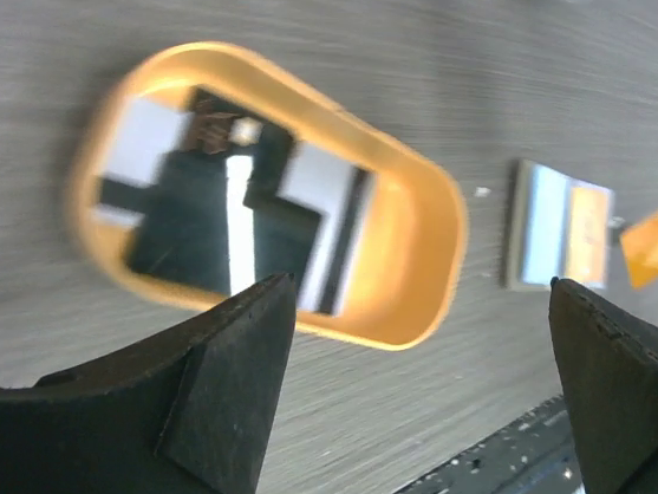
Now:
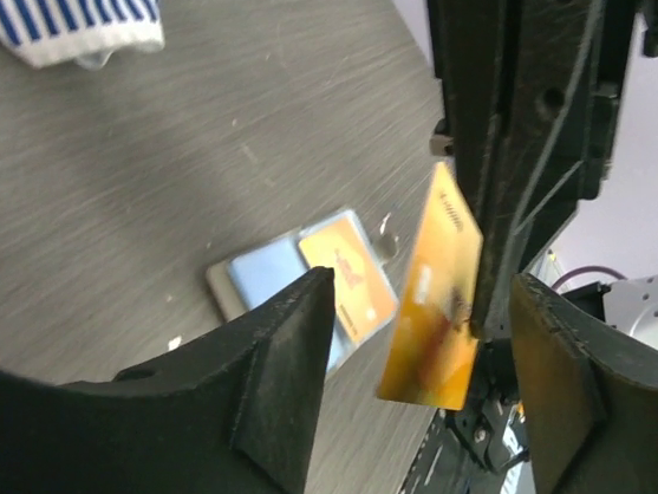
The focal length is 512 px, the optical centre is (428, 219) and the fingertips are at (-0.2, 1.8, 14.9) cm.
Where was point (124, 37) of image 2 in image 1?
out of view
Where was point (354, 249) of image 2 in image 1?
[598, 220]
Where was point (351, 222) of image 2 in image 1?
[606, 200]
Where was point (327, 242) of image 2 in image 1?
[588, 202]
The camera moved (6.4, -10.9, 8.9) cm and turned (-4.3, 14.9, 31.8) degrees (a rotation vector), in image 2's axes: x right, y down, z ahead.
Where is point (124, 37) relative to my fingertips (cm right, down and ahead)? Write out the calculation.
Match in image 1: out of view, so can't triangulate
Estimated depth ≈ 28.6 cm
Right of the camera ≈ -17.2 cm
Down from the camera ≈ -10.3 cm
From the fingertips = (right, down, depth) − fingertips = (-17.2, -10.3, 28.6) − (-0.2, 1.8, 14.9) = (-17.0, -12.1, 13.7) cm
Would the fingertips close on that exact spot? no
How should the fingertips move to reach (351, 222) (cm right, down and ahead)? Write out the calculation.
Match in image 1: (606, 200)
Lens distortion: small
With the camera's turn undone = (606, 200) rotated by (4.3, -14.9, -31.8) degrees = (429, 112)
Disparity in y = 112 − 222 = -110 px
Pixels from centre = 112 − 219 = -107 px
Depth = (focal length × move down − pixels from centre × move ahead) / disparity = (512 × (-10.9) − (-107) × 8.9) / (-110) = (-5580.8 − (-952.3)) / (-110) = -4628.5 / (-110) = 42.1 cm
Right of the camera = (x − centre x) × depth / focal length = (351 − 428) × 42.1 / 512 = -6.3 cm
Down from the camera = (y − centre y) × depth / focal length = (222 − 219) × 42.1 / 512 = 0.2 cm
From the fingertips = (right, down, depth) − fingertips = (-6.3, 0.2, 42.1) − (-0.2, 1.8, 14.9) = (-6.1, -1.6, 27.2) cm
Would the fingertips close on that exact spot? no
